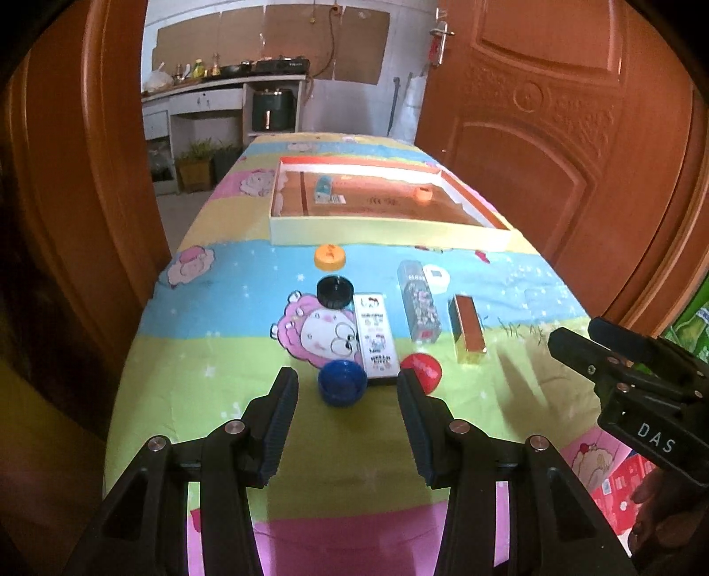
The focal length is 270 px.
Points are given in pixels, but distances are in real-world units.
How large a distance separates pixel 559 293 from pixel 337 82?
204.0 cm

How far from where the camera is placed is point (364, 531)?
0.355 ft

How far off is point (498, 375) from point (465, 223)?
0.245 meters

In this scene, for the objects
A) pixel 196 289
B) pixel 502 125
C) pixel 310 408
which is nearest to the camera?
pixel 310 408

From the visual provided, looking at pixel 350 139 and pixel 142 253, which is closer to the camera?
pixel 142 253

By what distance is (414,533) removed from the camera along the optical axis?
108mm

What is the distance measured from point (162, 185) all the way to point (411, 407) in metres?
2.084

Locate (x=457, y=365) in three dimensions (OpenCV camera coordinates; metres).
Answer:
(0.082, 0.048, 0.194)

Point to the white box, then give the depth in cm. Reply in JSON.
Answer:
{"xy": [375, 337], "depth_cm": 19.3}

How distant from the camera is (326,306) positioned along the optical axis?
0.720 ft

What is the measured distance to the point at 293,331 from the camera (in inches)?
7.84

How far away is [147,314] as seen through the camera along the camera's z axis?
186 millimetres

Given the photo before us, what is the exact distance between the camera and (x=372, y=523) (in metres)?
0.112

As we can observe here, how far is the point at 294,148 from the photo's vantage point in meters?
0.572

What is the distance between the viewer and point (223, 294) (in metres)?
0.214

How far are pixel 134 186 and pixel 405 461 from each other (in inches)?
11.48

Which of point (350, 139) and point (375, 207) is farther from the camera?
point (350, 139)

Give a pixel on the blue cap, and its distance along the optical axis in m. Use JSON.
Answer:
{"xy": [342, 382], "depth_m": 0.162}

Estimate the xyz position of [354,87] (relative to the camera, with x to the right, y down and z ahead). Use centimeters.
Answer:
(2.9, -158.8, 154.6)
